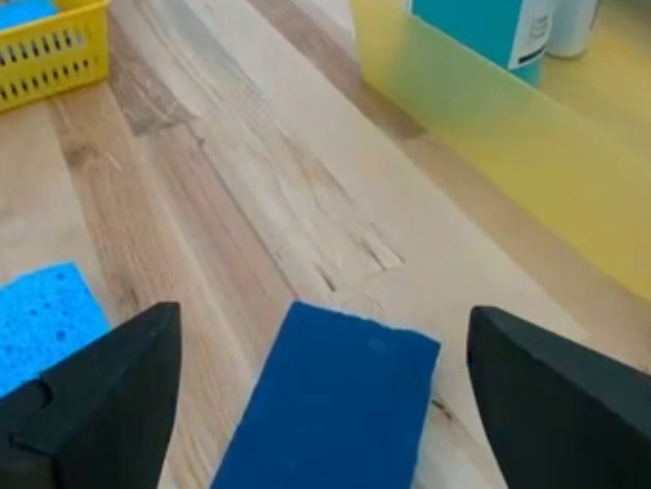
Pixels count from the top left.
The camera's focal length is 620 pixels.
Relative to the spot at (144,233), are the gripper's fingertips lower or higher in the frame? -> lower
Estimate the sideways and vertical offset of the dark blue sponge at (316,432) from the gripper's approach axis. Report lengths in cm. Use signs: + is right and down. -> 0.6, 9.0
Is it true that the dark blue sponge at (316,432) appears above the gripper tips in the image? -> no
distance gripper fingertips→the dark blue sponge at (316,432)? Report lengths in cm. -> 12.3
